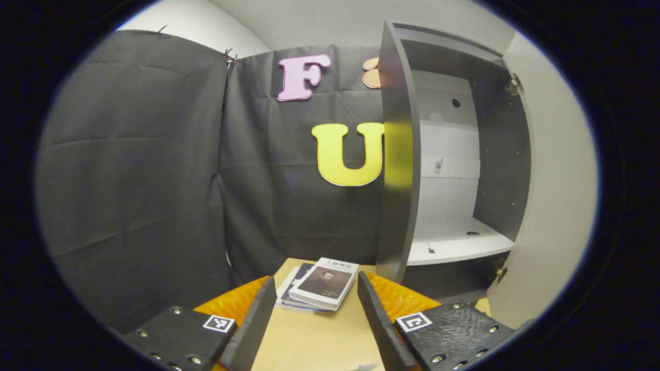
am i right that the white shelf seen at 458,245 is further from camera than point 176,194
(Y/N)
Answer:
N
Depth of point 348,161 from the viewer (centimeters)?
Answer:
87.9 cm
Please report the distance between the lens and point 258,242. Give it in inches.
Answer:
36.7 in
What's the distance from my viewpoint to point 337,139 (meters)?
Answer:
0.870 m
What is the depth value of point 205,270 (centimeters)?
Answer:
70.9 cm
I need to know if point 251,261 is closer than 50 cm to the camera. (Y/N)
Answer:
N
